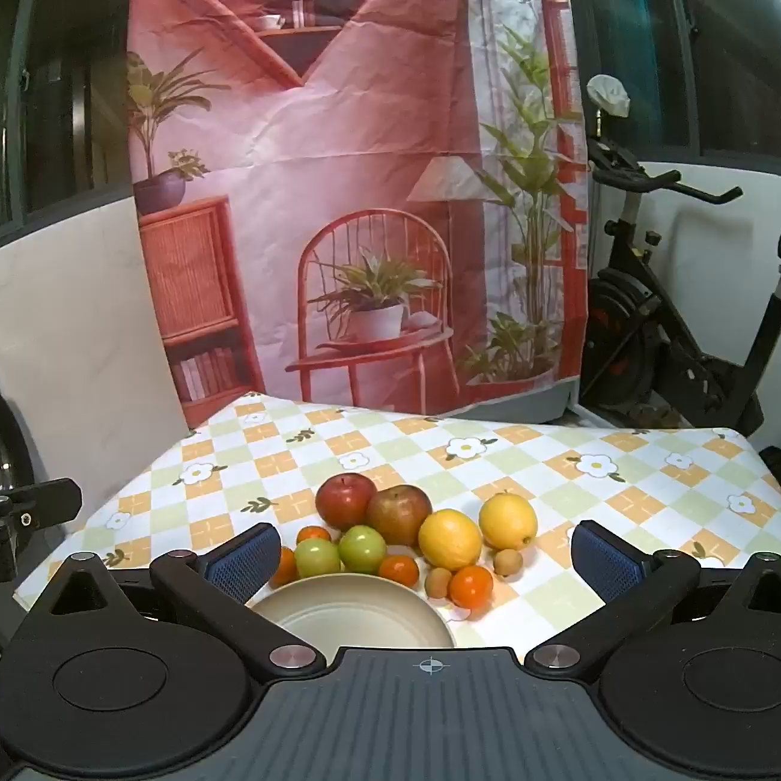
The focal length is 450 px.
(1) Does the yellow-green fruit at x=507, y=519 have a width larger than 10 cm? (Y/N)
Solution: N.
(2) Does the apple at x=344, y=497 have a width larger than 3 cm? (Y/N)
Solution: Y.
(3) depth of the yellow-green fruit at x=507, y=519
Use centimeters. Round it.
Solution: 42 cm.
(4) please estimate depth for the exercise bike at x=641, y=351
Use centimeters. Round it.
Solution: 133 cm.
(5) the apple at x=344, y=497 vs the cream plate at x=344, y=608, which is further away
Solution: The apple.
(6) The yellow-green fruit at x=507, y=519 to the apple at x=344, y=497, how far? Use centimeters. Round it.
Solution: 17 cm.
